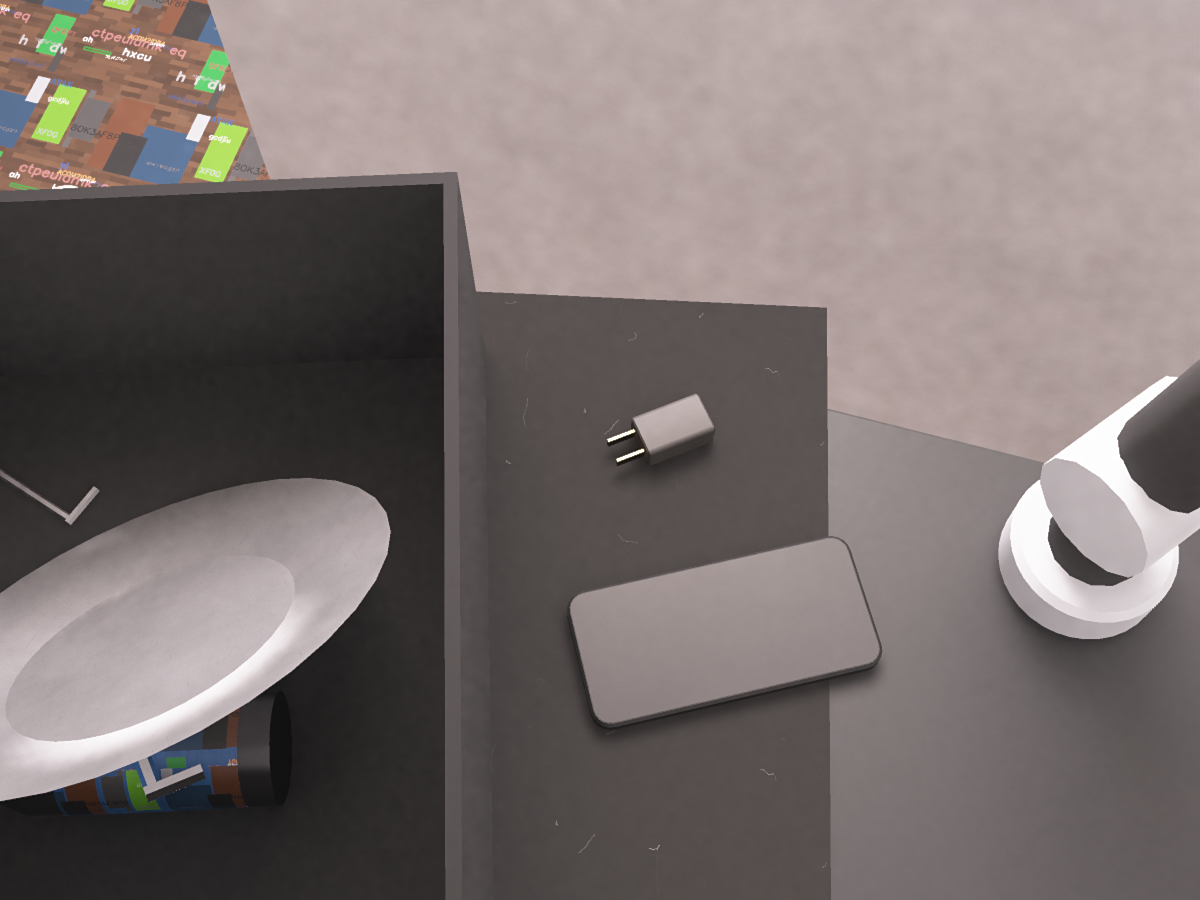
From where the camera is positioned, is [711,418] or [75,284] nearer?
[75,284]

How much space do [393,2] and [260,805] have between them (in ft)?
2.052

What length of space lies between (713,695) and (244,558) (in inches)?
9.65

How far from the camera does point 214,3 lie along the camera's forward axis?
3.817 feet

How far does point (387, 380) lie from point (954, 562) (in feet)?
1.067

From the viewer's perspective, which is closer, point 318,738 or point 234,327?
point 318,738

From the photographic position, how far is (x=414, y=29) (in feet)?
3.683

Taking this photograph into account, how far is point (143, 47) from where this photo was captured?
6.656 feet

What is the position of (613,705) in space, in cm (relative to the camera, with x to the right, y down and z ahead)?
(0.7, 12.9, 76.1)

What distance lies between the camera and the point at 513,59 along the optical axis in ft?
3.679

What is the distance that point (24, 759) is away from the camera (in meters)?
0.634

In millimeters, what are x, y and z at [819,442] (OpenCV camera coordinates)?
(121, -4, 831)

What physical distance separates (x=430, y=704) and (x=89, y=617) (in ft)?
0.572

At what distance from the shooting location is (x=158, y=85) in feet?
6.568

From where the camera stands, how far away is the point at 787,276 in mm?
1278

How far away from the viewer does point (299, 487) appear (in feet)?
2.566

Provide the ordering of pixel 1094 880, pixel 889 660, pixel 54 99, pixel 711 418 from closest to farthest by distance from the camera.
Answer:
pixel 1094 880 → pixel 889 660 → pixel 711 418 → pixel 54 99
